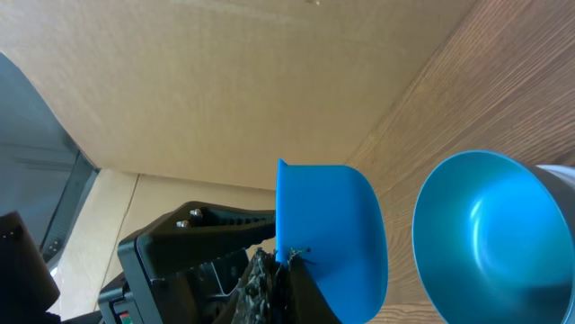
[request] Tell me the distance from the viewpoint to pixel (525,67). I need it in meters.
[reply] 0.329 m.
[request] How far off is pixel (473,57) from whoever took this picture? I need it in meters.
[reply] 0.404 m.
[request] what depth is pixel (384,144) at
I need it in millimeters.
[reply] 624 mm.
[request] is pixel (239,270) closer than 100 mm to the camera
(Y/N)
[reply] N.
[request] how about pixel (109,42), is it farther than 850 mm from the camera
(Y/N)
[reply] N.
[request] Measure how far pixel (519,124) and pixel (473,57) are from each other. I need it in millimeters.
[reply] 129 mm.
